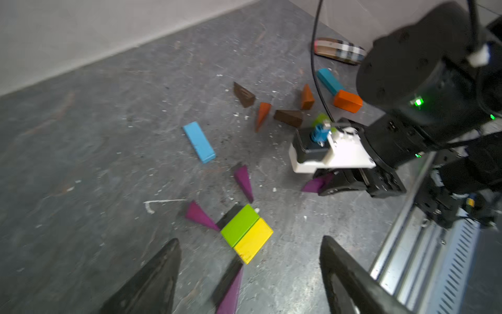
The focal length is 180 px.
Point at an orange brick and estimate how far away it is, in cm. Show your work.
Location: (348, 101)
Endpoints: (334, 97), (361, 106)
Span in the image = √((361 − 334)² + (106 − 97)²) = 28 px
Physical span ≈ 7.0 cm
Distance from the camera = focal length × physical span / span in the image = 180 × 7.0 / 28 = 45.0 cm
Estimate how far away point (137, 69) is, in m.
0.43
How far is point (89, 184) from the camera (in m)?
0.30
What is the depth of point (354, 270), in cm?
7.0
